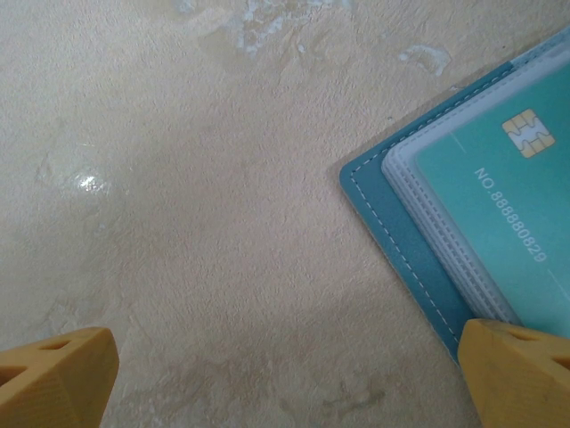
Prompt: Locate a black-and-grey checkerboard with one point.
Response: can't see any black-and-grey checkerboard

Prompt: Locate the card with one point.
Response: (508, 205)

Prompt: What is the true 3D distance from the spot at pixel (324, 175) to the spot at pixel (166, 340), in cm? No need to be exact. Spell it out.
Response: eight centimetres

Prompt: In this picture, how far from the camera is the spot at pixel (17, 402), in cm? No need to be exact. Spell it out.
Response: six centimetres

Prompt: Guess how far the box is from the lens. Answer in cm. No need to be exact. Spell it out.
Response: not in this picture

